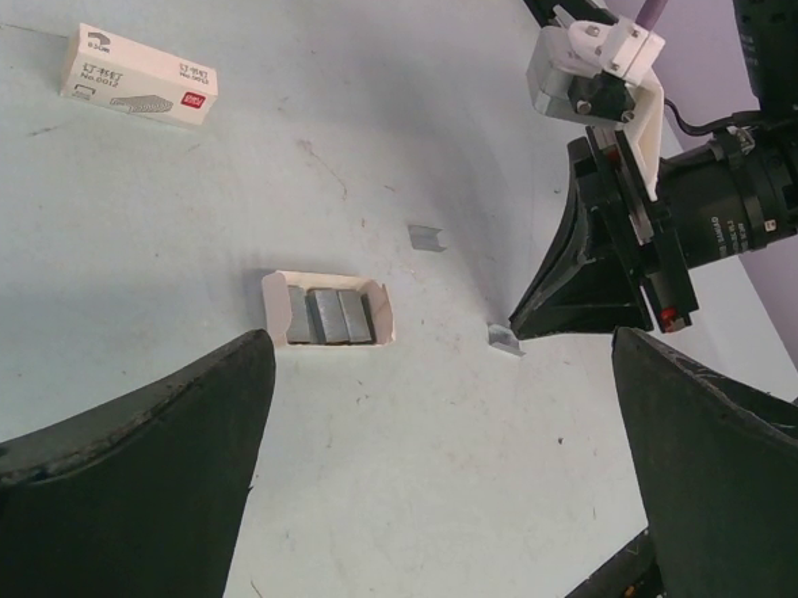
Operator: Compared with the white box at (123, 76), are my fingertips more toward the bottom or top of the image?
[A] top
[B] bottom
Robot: [B]
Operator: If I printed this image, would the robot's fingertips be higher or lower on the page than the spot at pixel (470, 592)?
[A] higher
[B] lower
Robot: [A]
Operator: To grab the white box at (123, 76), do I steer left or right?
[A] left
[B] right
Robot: [A]
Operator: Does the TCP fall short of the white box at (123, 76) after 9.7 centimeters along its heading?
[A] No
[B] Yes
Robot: [B]
